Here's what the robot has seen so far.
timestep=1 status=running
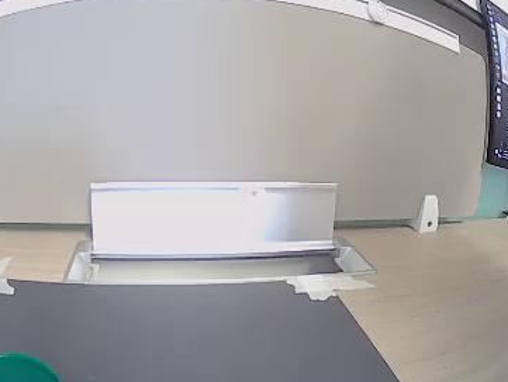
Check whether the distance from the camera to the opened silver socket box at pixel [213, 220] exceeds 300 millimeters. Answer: Yes.
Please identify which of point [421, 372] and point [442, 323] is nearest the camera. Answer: Measured from the camera, the closer of point [421, 372] and point [442, 323] is point [421, 372].
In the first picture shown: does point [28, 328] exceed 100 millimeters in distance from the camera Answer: Yes.
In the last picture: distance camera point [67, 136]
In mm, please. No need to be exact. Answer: The camera's distance to point [67, 136] comes out to 432 millimeters.
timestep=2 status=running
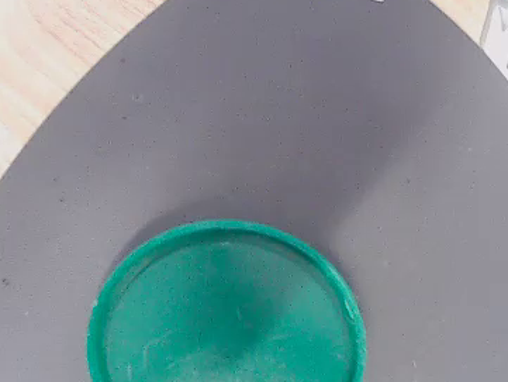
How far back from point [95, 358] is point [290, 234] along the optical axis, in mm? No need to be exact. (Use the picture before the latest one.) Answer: From the viewpoint, point [290, 234] is farther than point [95, 358] by approximately 261 millimeters.
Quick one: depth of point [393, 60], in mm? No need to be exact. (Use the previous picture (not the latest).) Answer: Seen from the camera, point [393, 60] lies at a depth of 490 millimeters.
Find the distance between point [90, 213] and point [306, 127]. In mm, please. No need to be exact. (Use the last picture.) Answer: From point [90, 213] to point [306, 127] it is 76 millimeters.
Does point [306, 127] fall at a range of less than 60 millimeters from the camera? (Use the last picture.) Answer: No.
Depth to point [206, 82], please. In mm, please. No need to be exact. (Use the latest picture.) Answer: The photo places point [206, 82] at a depth of 132 millimeters.
